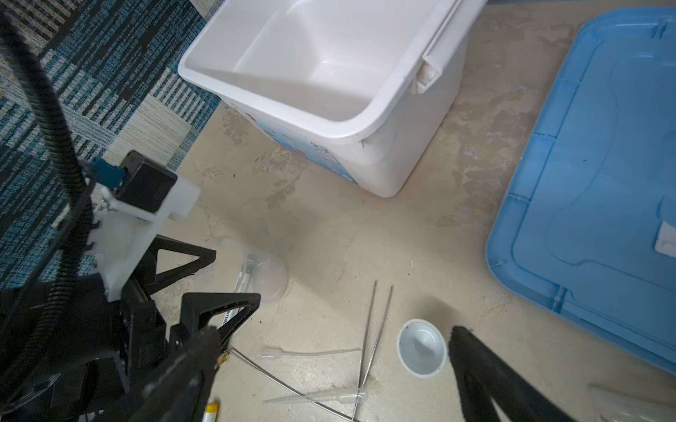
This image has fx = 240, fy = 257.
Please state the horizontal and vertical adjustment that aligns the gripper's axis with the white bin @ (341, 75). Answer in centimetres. 1.9 centimetres to the right, then 9.4 centimetres up
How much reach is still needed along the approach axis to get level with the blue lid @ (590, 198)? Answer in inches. 5.8 inches
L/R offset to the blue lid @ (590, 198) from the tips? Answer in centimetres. 25.2 centimetres to the right
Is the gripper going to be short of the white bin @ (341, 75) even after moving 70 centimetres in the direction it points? no
